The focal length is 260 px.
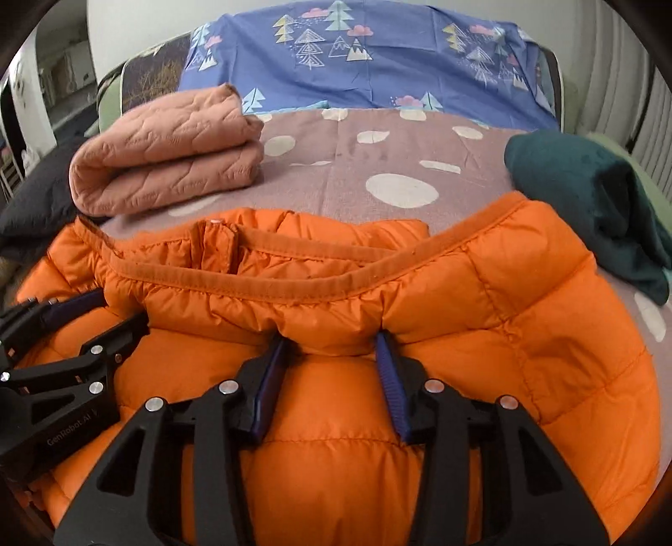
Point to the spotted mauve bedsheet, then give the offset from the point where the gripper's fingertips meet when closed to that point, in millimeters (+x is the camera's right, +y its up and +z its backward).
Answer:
[378,156], offset (78, 229, -270)

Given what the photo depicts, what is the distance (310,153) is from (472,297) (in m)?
0.42

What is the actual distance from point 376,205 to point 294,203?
0.07m

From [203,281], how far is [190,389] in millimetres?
46

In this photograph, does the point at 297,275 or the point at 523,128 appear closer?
the point at 297,275

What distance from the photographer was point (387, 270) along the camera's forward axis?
9.8 centimetres

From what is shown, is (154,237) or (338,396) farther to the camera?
(154,237)

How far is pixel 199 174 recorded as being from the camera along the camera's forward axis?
0.21m

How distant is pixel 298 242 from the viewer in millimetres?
116

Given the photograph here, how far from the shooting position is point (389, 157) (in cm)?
38.8

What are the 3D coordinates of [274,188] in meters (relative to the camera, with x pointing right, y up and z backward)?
(-0.053, 0.075, -0.225)

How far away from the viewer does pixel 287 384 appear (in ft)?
0.29

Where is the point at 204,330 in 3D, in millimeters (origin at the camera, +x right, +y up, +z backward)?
(-57, -27, -102)

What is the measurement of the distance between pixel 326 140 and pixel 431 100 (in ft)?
1.57

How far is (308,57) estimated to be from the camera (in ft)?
2.09

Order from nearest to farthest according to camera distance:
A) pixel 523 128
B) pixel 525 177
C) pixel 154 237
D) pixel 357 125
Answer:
pixel 154 237
pixel 525 177
pixel 357 125
pixel 523 128

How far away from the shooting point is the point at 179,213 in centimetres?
21.0

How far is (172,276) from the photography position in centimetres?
10.0
